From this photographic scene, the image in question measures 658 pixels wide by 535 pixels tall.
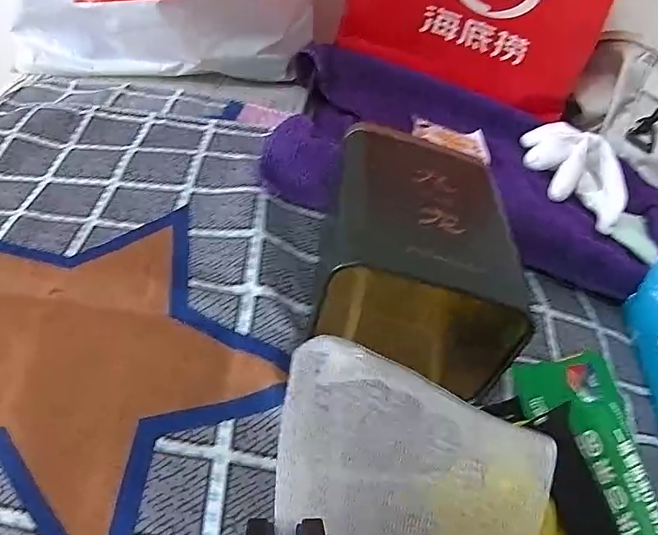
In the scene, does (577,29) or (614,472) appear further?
(577,29)

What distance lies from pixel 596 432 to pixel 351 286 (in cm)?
11.6

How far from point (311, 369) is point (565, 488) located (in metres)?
0.10

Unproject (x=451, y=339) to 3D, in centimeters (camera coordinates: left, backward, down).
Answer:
(-4.6, -18.6, 2.6)

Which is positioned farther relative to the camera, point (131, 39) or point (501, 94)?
point (501, 94)

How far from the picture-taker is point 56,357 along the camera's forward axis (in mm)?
176

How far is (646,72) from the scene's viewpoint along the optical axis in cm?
42.7

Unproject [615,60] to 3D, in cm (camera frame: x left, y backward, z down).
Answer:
(-29.5, -43.8, -23.7)

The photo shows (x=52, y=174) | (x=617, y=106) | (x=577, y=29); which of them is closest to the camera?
(x=52, y=174)

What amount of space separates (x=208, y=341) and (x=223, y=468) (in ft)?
0.19

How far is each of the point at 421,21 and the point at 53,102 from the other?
307 mm

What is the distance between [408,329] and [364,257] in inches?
1.35

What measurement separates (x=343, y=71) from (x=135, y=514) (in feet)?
1.28

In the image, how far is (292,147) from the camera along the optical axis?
27.6 centimetres

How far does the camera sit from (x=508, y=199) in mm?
360

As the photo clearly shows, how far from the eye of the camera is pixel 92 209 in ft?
0.82

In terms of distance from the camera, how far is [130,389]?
0.574ft

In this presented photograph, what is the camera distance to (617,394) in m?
0.19

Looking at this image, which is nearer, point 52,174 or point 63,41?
point 52,174

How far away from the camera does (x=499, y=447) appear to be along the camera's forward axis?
134 millimetres

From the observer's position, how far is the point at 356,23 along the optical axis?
42.3 cm

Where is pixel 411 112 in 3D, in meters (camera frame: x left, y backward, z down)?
(-0.073, -0.429, -0.139)

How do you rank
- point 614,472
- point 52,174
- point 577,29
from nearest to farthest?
point 614,472, point 52,174, point 577,29
